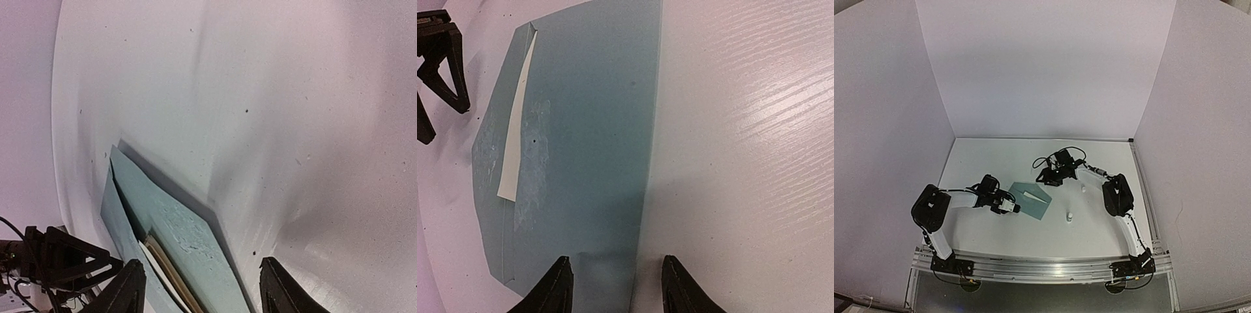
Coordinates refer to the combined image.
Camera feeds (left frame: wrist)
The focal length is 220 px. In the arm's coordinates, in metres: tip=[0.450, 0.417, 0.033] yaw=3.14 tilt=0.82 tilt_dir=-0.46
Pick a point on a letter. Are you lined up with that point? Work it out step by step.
Letter: pixel (167, 265)
Where the gripper would land, going straight down: (242, 245)
Offset right in the image: about -0.066 m
Offset up in the image: about -0.042 m
Image right, in the arm's axes = (cos(yaw), sin(yaw)) = (cos(3.14), sin(3.14)) = (-1.000, 0.002)
Image up, in the arm's axes = (-sin(yaw), cos(yaw)) = (-0.002, -1.000)
Move = offset right * image right + offset up * image up = -0.066 * (-1.000, 0.002) + (-0.042) * (-0.002, -1.000) = (0.066, 0.042) m
Goal = tip + move = (0.450, 0.417) + (0.066, 0.042) = (0.516, 0.459) m
Distance to move = sqrt(0.066^2 + 0.042^2) = 0.078 m
Lined up (within 0.02 m)? 0.078 >= 0.02, so no
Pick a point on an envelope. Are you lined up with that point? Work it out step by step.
Envelope: pixel (189, 241)
Where the gripper would land, going straight down: (242, 245)
Offset right in the image: about -0.044 m
Offset up in the image: about -0.013 m
Image right, in the arm's axes = (cos(yaw), sin(yaw)) = (cos(3.14), sin(3.14)) = (-1.000, 0.002)
Image up, in the arm's axes = (-sin(yaw), cos(yaw)) = (-0.002, -1.000)
Move = offset right * image right + offset up * image up = -0.044 * (-1.000, 0.002) + (-0.013) * (-0.002, -1.000) = (0.044, 0.013) m
Goal = tip + move = (0.450, 0.417) + (0.044, 0.013) = (0.494, 0.430) m
Distance to move = sqrt(0.044^2 + 0.013^2) = 0.046 m
Lined up (within 0.02 m)? 0.046 >= 0.02, so no
